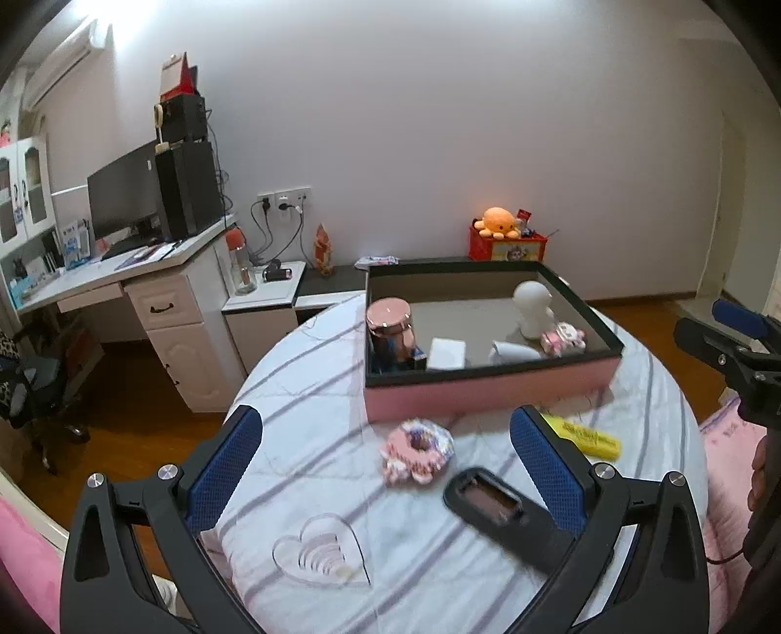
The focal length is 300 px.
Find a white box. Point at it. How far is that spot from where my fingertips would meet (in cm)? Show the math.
Where the fingertips would meet: at (382, 399), depth ≈ 13.1 cm
White box: at (446, 353), depth ≈ 31.2 cm
Ahead = object depth − fingertip depth = 31.2 − 13.1 = 18.1 cm
Right of the fingertips ≈ 6.7 cm
Down from the fingertips ≈ 0.0 cm
Straight-line distance = √(ahead² + right² + down²) = √(18.1² + 6.7² + 0.0²) = 19.3 cm
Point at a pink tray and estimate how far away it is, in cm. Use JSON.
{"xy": [488, 389], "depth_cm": 25.6}
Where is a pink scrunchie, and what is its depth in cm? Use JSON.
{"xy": [417, 451], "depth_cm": 22.0}
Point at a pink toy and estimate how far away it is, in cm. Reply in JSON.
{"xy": [565, 338], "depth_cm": 31.3}
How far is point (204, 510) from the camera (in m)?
0.060
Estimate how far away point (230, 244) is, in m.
1.011
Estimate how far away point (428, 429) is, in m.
0.236
